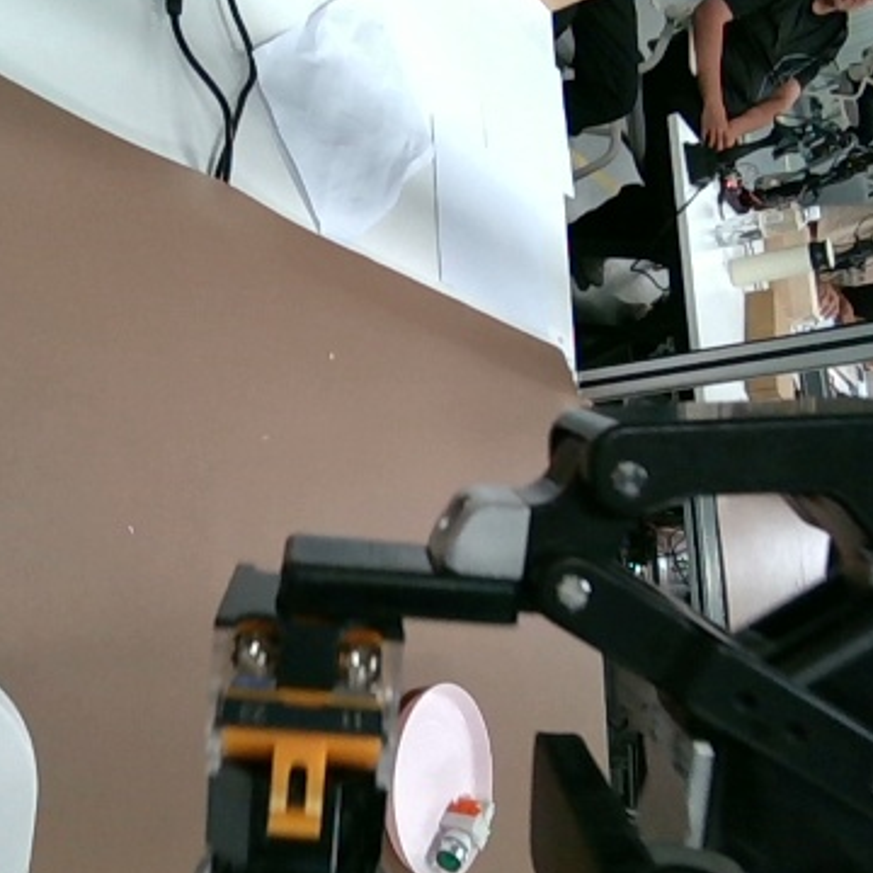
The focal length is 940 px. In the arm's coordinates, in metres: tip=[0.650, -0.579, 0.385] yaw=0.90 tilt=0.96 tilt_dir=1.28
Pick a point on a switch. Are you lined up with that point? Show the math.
Switch: pixel (294, 772)
Where the gripper would land if lowered vertically: (254, 785)
Error right in the image ≈ -0.008 m, ignoring height (the point only appears right of the landing spot because of the viewpoint)
Error up in the image ≈ 0.004 m
Image right, in the arm's axes = (cos(yaw), sin(yaw)) = (cos(0.90), sin(0.90)) = (0.622, 0.783)
Image up, in the arm's axes = (-sin(yaw), cos(yaw)) = (-0.783, 0.622)
Move = error right × image right + error up × image up = -0.008 × (0.622, 0.783) + 0.004 × (-0.783, 0.622) = (-0.008, -0.004) m
New position = tip + move = (0.650, -0.579) + (-0.008, -0.004) = (0.642, -0.583) m
Distance to move = √((-0.008)² + (-0.004)²) = 0.009 m
Lined up (within 0.02 m)? 0.009 < 0.02, so yes
